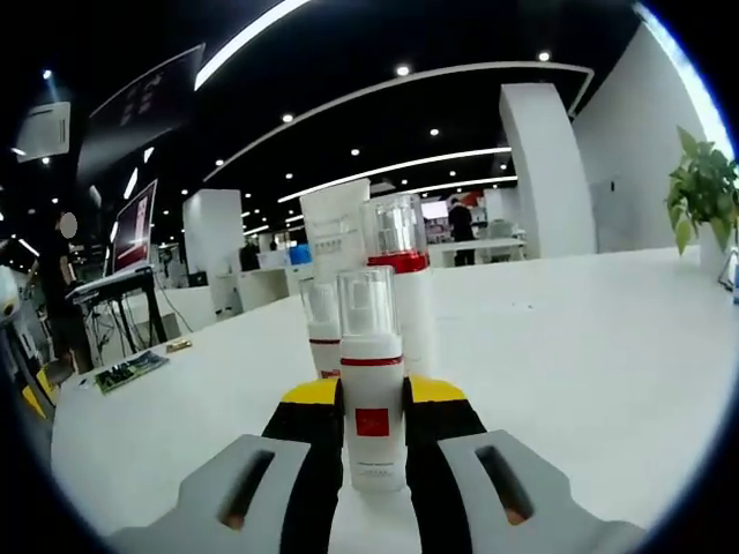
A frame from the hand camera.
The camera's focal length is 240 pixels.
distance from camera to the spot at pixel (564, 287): 433 millimeters
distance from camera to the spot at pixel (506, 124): 2351 millimeters
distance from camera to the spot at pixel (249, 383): 261 millimeters
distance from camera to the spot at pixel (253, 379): 273 millimeters
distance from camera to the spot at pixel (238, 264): 3933 millimeters
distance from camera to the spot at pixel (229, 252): 4034 millimeters
